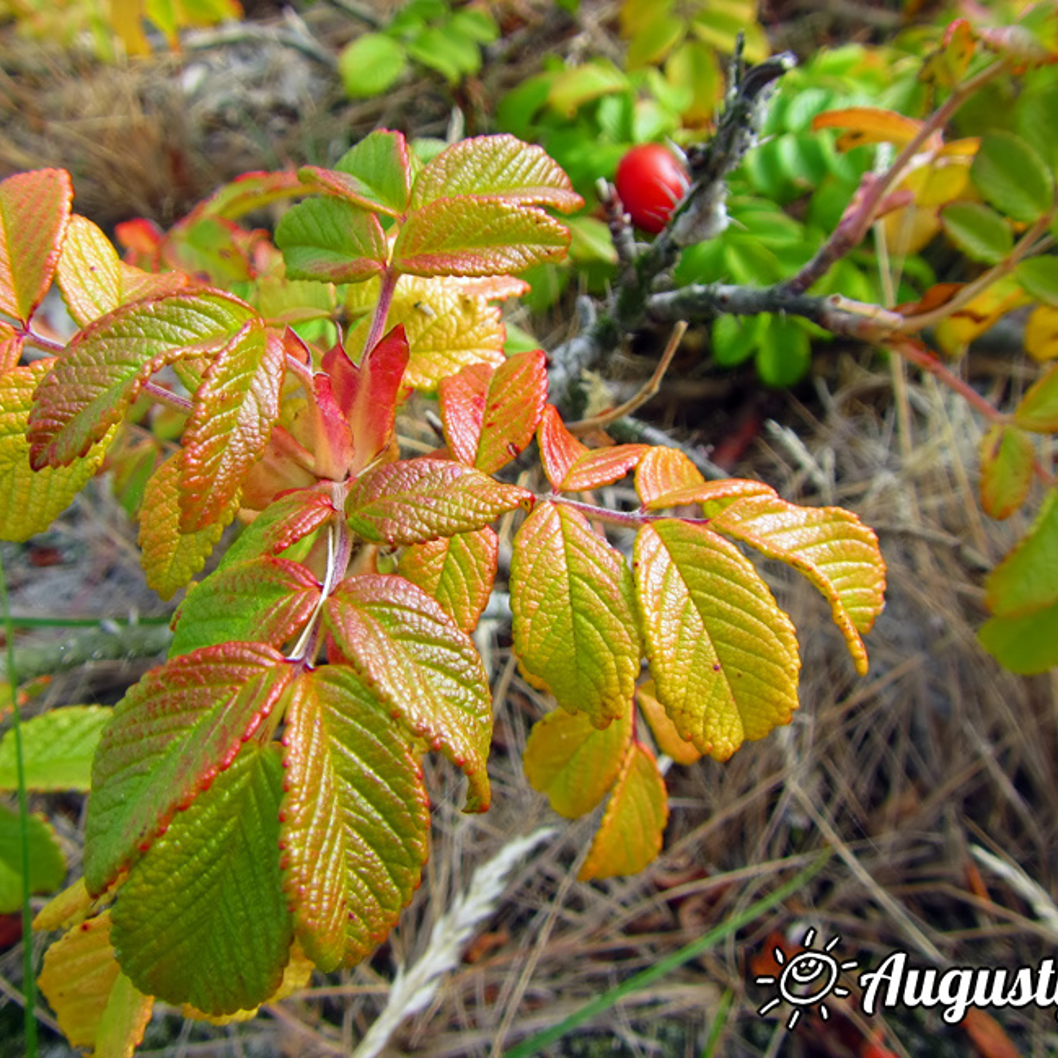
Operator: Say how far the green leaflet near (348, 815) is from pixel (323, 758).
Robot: 8 mm.
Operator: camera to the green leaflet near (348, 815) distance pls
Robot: 136 mm.
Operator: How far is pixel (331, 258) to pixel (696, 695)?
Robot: 91 mm.
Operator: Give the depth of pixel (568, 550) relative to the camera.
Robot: 156 mm.
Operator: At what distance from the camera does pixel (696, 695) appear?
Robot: 153 mm.
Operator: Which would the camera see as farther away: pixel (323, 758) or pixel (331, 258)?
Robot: Pixel (331, 258).
